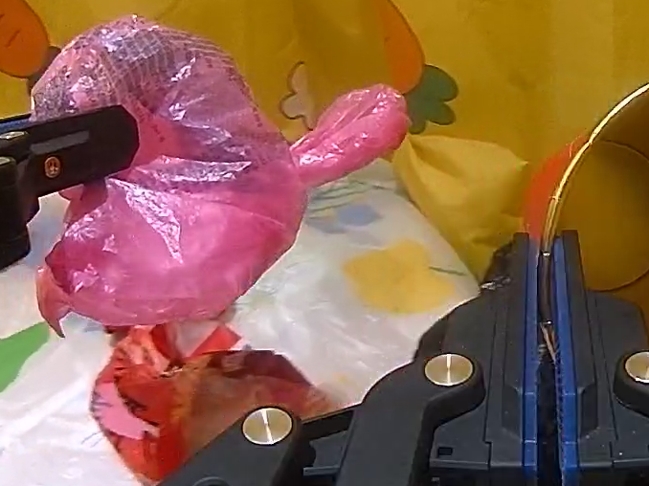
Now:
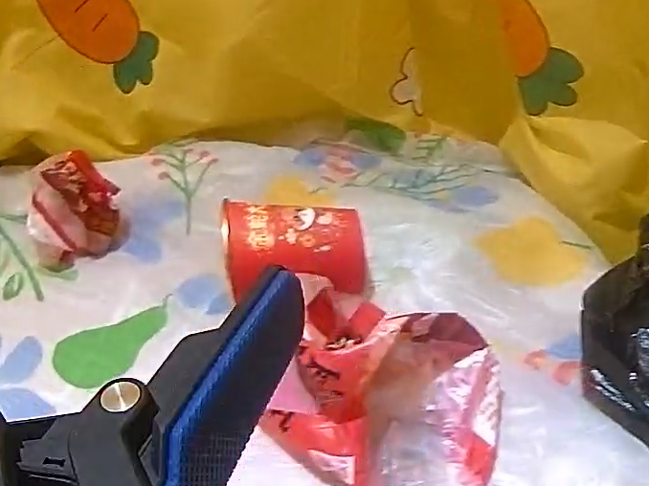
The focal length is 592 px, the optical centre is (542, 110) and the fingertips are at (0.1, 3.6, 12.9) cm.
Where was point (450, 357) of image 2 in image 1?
[272, 392]
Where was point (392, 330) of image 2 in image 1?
[196, 365]
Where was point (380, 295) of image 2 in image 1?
[239, 319]
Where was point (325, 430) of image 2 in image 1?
[146, 457]
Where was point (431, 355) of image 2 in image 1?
[253, 389]
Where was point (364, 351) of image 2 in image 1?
[168, 383]
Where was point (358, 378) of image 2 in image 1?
[170, 409]
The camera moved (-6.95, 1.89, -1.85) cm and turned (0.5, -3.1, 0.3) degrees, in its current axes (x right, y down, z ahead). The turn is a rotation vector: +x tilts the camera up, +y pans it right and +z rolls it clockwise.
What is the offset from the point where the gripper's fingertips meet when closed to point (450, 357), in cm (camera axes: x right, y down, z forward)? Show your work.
Match in image 1: (272, 392)
Lens distortion: too large to triangulate
Estimated depth ≈ 24.6 cm
Right of the camera ≈ -4.1 cm
Down from the camera ≈ 11.0 cm
From the fingertips = (right, down, depth) - fingertips = (-4.1, 11.0, 24.6) - (0.1, 3.6, 12.9) = (-4.2, 7.4, 11.7) cm
Between the fingers? no
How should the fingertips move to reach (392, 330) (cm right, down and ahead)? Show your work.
Match in image 1: (196, 365)
Lens distortion: too large to triangulate
Estimated depth ≈ 21.8 cm
Right of the camera ≈ -5.9 cm
Down from the camera ≈ 8.7 cm
From the fingertips = (right, down, depth) - fingertips = (-5.9, 8.7, 21.8) - (0.1, 3.6, 12.9) = (-6.0, 5.1, 8.9) cm
Between the fingers? no
